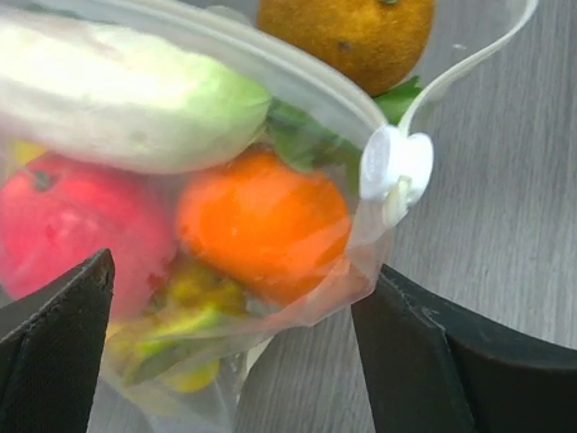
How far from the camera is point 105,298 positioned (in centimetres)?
13.7

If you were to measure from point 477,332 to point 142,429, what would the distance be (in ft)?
0.818

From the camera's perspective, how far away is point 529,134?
0.297 m

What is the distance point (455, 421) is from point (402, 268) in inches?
8.04

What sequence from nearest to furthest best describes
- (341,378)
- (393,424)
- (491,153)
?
(393,424) < (341,378) < (491,153)

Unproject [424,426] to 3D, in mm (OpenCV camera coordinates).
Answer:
(26, 40, 98)

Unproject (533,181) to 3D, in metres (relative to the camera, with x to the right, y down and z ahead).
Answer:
(0.137, -0.020, 0.287)

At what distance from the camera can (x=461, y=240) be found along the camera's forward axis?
28.4cm

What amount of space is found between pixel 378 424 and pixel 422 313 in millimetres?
42

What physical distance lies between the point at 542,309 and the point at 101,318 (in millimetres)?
224

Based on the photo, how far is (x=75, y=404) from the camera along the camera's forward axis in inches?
4.38

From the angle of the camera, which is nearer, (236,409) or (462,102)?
(236,409)

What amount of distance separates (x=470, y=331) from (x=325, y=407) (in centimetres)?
19.5

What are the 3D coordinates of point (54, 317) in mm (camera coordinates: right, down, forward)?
(-48, 21, 99)

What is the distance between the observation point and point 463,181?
0.296 m

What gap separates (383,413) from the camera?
124 mm

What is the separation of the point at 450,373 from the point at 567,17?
1.024 feet

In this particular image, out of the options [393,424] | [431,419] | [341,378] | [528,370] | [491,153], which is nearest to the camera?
[528,370]

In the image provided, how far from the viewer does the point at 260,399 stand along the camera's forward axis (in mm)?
277

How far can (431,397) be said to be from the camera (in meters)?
0.095

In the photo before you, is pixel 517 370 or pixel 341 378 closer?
pixel 517 370

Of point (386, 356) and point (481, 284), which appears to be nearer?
point (386, 356)

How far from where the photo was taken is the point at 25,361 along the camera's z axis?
0.084 m
